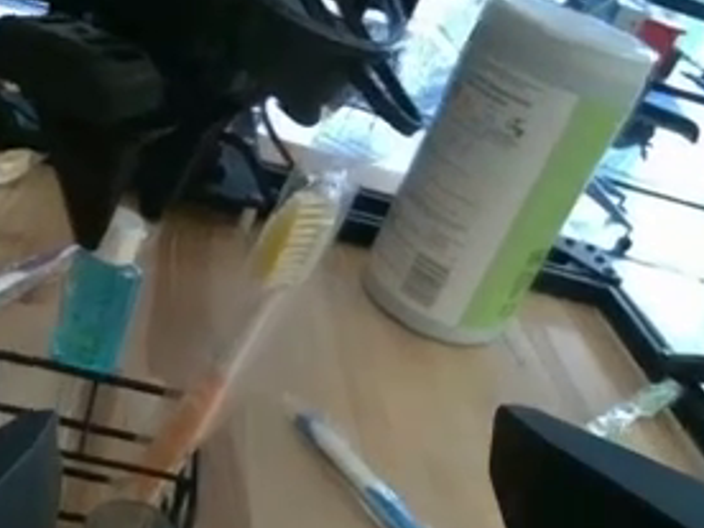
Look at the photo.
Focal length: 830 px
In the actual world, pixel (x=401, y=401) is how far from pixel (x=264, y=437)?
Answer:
10.6 cm
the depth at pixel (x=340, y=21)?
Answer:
32.6 cm
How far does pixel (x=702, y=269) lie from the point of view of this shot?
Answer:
376.4 cm
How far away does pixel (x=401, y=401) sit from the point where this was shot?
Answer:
49.8 cm
